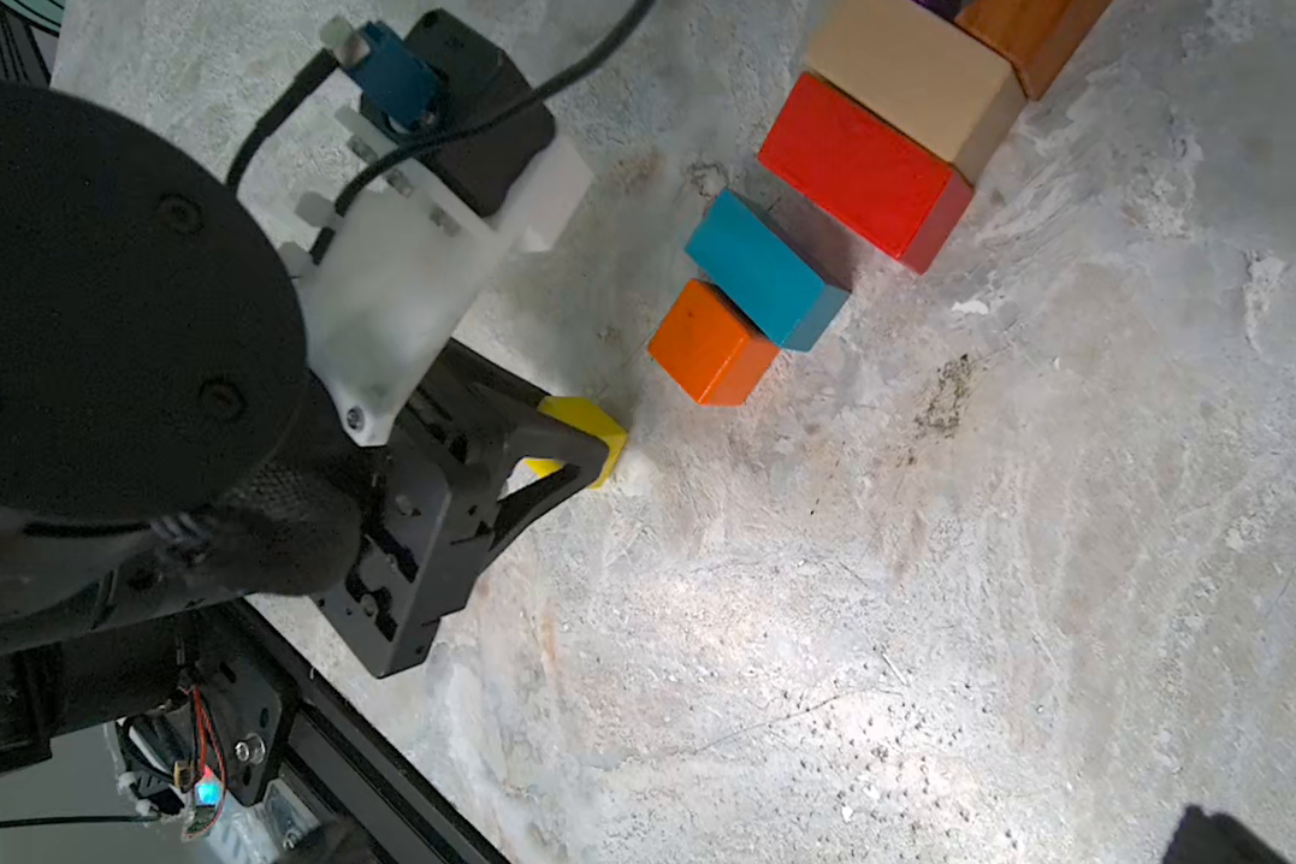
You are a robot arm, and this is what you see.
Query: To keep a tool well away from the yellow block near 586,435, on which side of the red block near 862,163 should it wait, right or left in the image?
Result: right
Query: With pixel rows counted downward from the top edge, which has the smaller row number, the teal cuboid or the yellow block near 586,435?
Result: the teal cuboid
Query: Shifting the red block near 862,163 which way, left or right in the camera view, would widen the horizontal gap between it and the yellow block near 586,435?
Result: right
